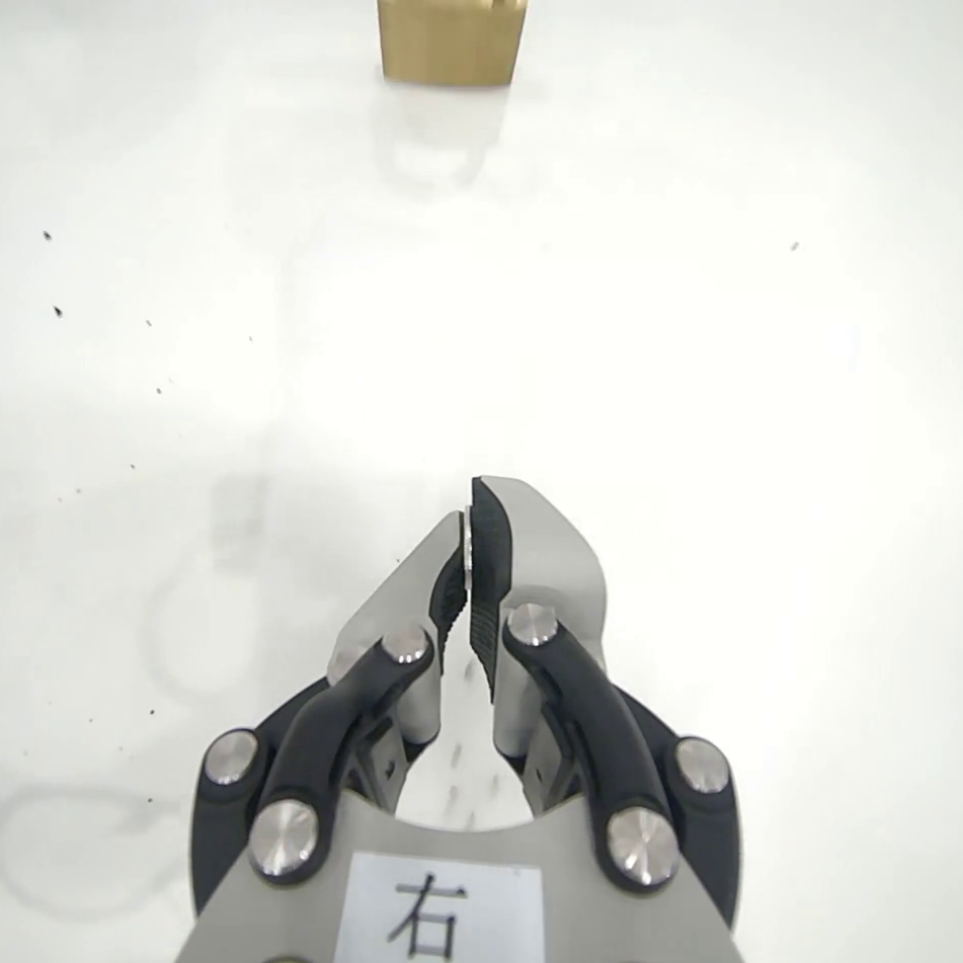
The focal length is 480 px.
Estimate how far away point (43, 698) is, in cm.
15.4
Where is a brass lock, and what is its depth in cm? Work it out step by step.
Pixel: (451, 44)
Edge pixels: (381, 44), (518, 44)
Size in the image = 518 − 381 = 137 px
Actual size ≈ 4.4 cm
Depth = focal length × actual size ÷ size in the image = 480 × 4.4 ÷ 137 = 15.4 cm
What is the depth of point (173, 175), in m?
0.155
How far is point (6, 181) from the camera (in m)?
0.152
